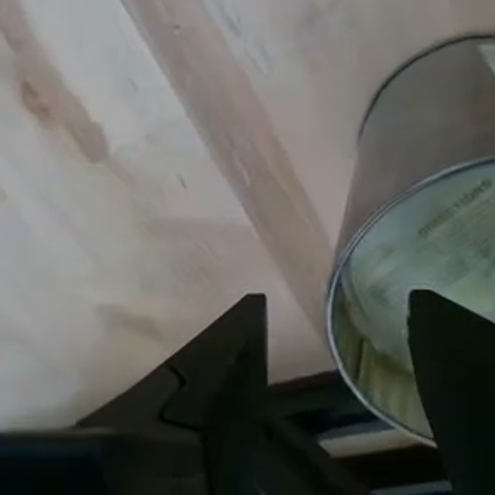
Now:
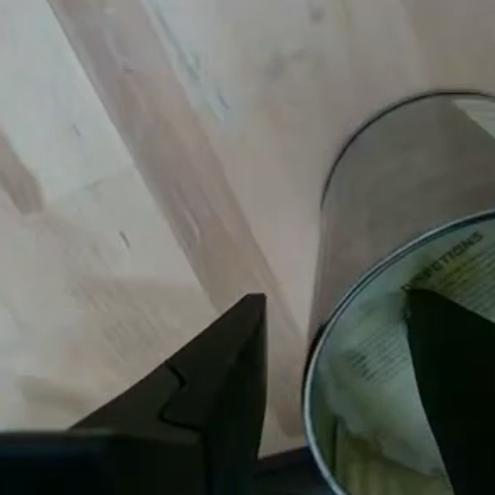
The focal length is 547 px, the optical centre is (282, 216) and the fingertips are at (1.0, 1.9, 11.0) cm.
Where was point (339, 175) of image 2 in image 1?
[373, 116]
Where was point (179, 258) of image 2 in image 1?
[229, 197]
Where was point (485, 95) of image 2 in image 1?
out of view
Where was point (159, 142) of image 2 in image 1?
[207, 92]
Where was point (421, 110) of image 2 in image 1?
[450, 56]
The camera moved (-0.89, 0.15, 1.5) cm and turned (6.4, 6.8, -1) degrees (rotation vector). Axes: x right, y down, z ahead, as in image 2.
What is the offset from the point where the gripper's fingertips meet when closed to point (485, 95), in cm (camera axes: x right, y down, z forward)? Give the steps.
In image 1: out of view, so can't triangulate
Depth by eye ≈ 15.9 cm
Right of the camera = (x - centre x) × depth / focal length = (485 - 282) × 15.9 / 547 = 5.9 cm
Down from the camera = (y - centre y) × depth / focal length = (95 - 216) × 15.9 / 547 = -3.5 cm
From the fingertips = (right, down, depth) - fingertips = (5.9, -3.5, 15.9) - (1.0, 1.9, 11.0) = (4.9, -5.4, 4.9) cm
Between the fingers? no
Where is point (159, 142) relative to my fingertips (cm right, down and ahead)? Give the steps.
In image 1: (207, 92)
Lens distortion: small
Corrected for the turn = (207, 92) rotated by (-6.4, -6.8, 1) degrees = (143, 151)
Disparity in x = 143 - 159 = -16 px
Pixels from centre = 143 - 282 = -139 px
Depth = (focal length × move right - pixels from centre × move ahead) / disparity = (547 × (-0.89) - (-139) × 1.5) / (-16) = (-486.83 - (-208.5)) / (-16) = -278.33 / (-16) = 17.4 cm
Right of the camera = (x - centre x) × depth / focal length = (159 - 282) × 17.4 / 547 = -3.9 cm
Down from the camera = (y - centre y) × depth / focal length = (142 - 216) × 17.4 / 547 = -2.4 cm
From the fingertips = (right, down, depth) - fingertips = (-3.9, -2.4, 17.4) - (1.0, 1.9, 11.0) = (-4.9, -4.3, 6.4) cm
Between the fingers? no
